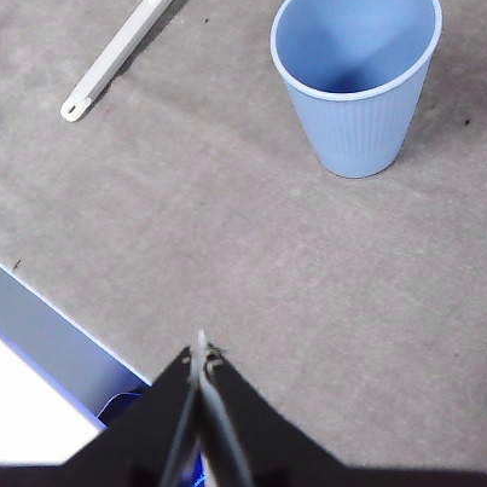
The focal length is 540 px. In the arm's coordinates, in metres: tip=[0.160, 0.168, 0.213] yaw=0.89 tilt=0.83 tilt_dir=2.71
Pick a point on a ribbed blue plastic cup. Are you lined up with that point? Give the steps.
Ribbed blue plastic cup: pixel (355, 34)
Going straight down, the gripper lands at: (288, 442)
Gap right in the image ≈ 0.060 m
Gap up in the image ≈ 0.211 m
Image right, in the arm's axes = (cos(yaw), sin(yaw)) = (cos(0.89), sin(0.89)) = (0.629, 0.777)
Image up, in the arm's axes = (-sin(yaw), cos(yaw)) = (-0.777, 0.629)
Move = gap right * image right + gap up * image up = 0.060 * (0.629, 0.777) + 0.211 * (-0.777, 0.629) = (-0.126, 0.179) m
Goal = tip + move = (0.160, 0.168) + (-0.126, 0.179) = (0.034, 0.347) m
Length of the move = sqrt((-0.126)^2 + 0.179^2) = 0.219 m
Lined up (within 0.02 m)? 0.219 >= 0.02, so no
